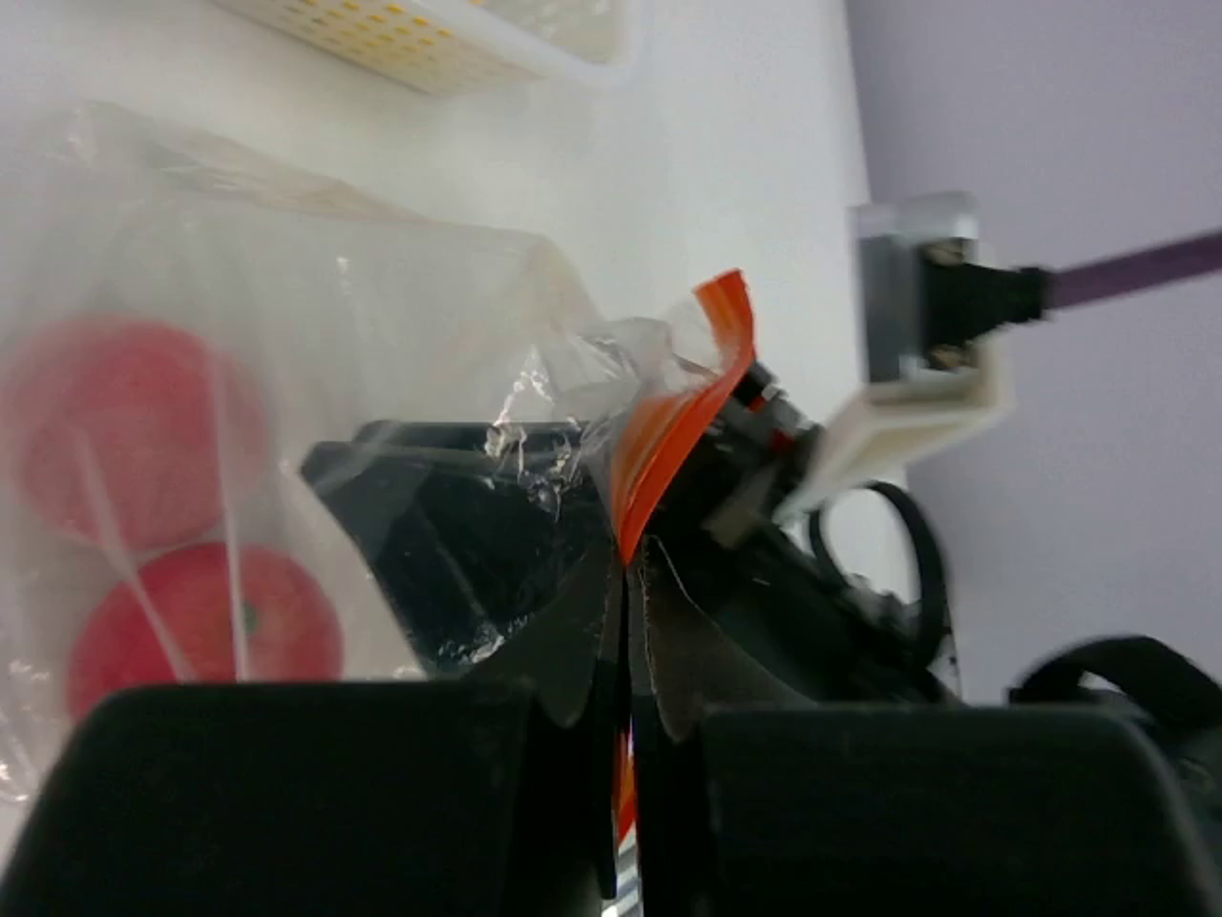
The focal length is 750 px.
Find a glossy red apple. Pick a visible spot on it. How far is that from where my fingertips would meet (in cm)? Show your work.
Where the fingertips would meet: pixel (625, 556), depth ≈ 14.9 cm
Glossy red apple: pixel (121, 409), depth ≈ 26.1 cm
Forward = object depth - fingertip depth = 26.1 - 14.9 = 11.2 cm
Right of the fingertips ≈ -17.8 cm
Down from the fingertips ≈ -3.7 cm
Straight-line distance = √(forward² + right² + down²) = √(11.2² + (-17.8)² + (-3.7)²) = 21.4 cm
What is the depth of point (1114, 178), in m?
0.592
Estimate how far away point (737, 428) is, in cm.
16.2
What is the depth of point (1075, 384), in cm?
63.0
